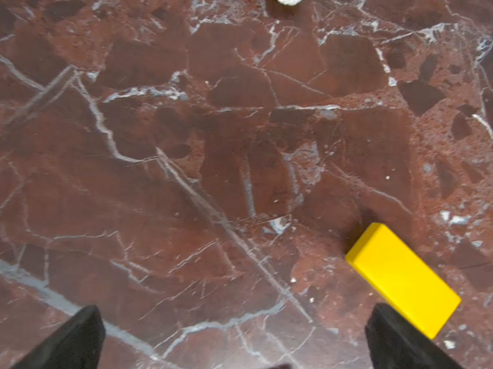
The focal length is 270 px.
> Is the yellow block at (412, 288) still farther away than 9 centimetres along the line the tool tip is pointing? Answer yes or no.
No.
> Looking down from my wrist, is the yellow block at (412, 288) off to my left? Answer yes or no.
No.
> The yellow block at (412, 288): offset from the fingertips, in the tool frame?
Right by 10.2 centimetres; down by 4.2 centimetres; forward by 4.7 centimetres.
